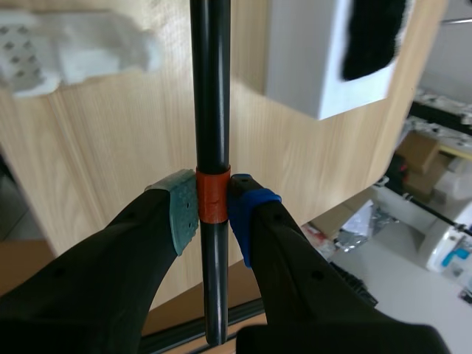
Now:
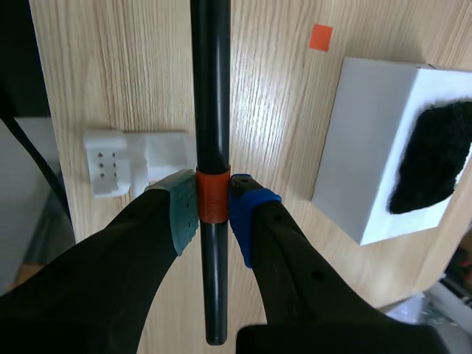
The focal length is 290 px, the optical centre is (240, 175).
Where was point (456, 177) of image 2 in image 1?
[400, 36]
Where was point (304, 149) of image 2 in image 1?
[250, 33]
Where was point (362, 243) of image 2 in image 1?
[321, 118]
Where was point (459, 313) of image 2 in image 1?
[401, 209]
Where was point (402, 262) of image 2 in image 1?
[355, 157]
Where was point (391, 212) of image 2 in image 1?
[345, 78]
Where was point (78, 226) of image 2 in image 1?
[8, 146]
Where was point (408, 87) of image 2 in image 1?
out of view
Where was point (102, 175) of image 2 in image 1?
[20, 73]
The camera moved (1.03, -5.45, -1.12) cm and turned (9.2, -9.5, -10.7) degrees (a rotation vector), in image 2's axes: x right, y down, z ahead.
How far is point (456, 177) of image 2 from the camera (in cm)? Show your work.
In image 1: (400, 36)
Lens distortion: small
With the camera's turn undone = (400, 36) rotated by (-9.2, 9.5, 10.7) degrees = (479, 114)
Disparity in y = 114 - 177 = -63 px
Pixels from centre = 114 - 175 = -61 px
Depth = (focal length × move down - pixels from centre × move ahead) / disparity = (290 × (-5.45) - (-61) × (-1.12)) / (-63) = (-1580.5 - 68.32) / (-63) = -1648.82 / (-63) = 26.2 cm
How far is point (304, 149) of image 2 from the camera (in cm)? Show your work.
In image 1: (250, 33)
Lens distortion: small
With the camera's turn undone = (250, 33) rotated by (-9.2, 9.5, 10.7) degrees = (318, 92)
Disparity in y = 92 - 149 = -57 px
Pixels from centre = 92 - 175 = -83 px
Depth = (focal length × move down - pixels from centre × move ahead) / disparity = (290 × (-5.45) - (-83) × (-1.12)) / (-57) = (-1580.5 - 92.96) / (-57) = -1673.46 / (-57) = 29.4 cm
